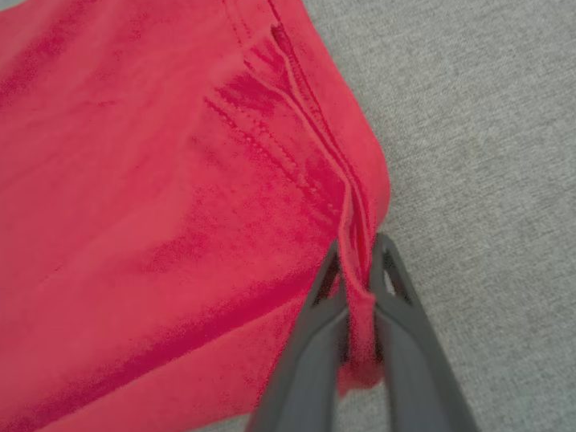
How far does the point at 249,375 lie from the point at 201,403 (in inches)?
0.71

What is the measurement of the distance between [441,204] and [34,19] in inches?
7.88

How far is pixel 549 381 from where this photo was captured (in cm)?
10.9

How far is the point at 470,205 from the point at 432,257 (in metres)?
0.022

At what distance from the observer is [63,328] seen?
5.86 inches

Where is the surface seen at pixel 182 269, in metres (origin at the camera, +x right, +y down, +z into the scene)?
(-0.035, 0.018, 0.142)

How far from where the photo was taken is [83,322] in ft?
0.483

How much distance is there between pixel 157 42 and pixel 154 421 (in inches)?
5.69

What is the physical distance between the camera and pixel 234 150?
14.9 centimetres

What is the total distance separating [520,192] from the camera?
12.3 cm

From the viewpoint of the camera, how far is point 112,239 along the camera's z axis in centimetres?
15.1

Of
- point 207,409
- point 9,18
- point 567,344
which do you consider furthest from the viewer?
point 9,18

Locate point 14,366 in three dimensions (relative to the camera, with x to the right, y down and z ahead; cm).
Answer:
(-9.5, 5.3, 15.1)

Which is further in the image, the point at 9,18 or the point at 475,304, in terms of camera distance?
the point at 9,18

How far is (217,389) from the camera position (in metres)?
0.130

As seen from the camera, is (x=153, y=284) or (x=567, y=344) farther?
(x=153, y=284)

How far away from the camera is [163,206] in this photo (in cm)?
14.9

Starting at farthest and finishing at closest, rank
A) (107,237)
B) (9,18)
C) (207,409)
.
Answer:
(9,18) > (107,237) > (207,409)

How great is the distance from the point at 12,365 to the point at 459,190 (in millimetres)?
167

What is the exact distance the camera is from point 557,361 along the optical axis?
0.359 feet

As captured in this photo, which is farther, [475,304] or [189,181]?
[189,181]

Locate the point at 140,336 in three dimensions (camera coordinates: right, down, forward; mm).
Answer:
(-48, 40, 140)

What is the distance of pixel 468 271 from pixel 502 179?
0.034 metres
